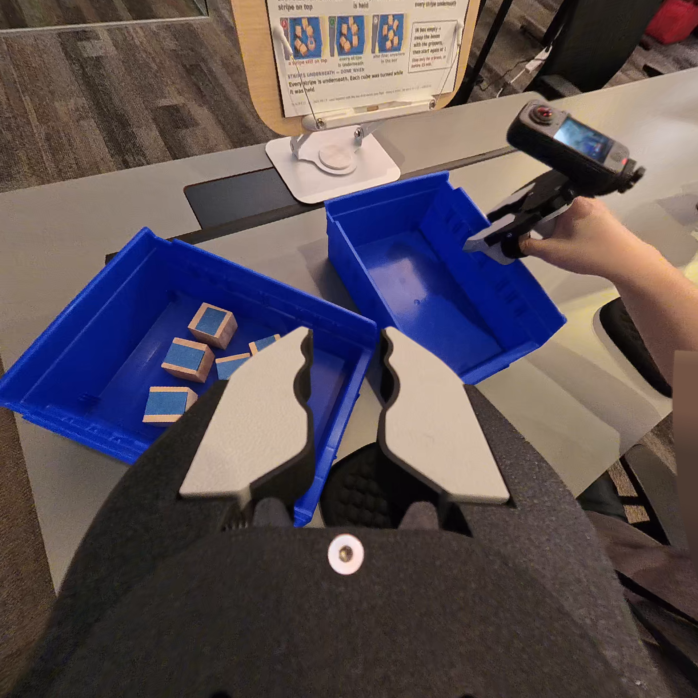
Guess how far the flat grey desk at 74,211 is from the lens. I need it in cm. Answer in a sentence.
The flat grey desk at 74,211 is at a depth of 43.1cm.
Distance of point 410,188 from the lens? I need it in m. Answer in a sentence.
Along the camera's viewing axis, point 410,188 is 0.436m out.
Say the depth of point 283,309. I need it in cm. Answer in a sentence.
The camera is separated from point 283,309 by 36.2cm.
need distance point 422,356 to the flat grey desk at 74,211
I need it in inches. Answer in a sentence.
distance from point 422,356 to the flat grey desk at 74,211 is roughly 22.7in
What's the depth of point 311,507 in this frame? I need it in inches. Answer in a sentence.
The camera is separated from point 311,507 by 11.5in.
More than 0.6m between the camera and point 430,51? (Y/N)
N
